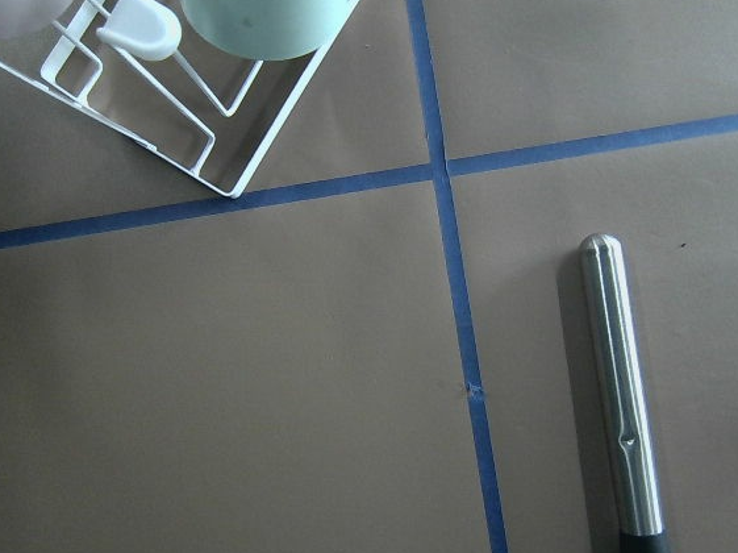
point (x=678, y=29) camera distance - 36 cm
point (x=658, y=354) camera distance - 36 cm
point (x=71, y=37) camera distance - 33 cm
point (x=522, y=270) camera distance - 36 cm
